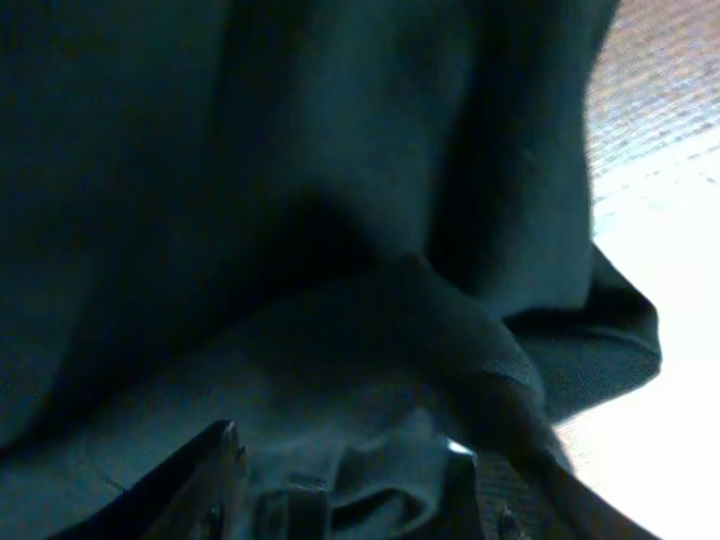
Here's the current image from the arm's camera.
Input: Where along the depth axis is the point at x=665, y=200, counting from the camera? [m] Format: JSON
Output: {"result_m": 0.135}
Input: Is the gap between the camera and the black cloth at x=183, y=225 smaller than 0.2 m? Format: JSON
Output: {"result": true}
Input: What's the depth of the point at x=699, y=314 in this frame? [m] Format: JSON
Output: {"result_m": 0.145}
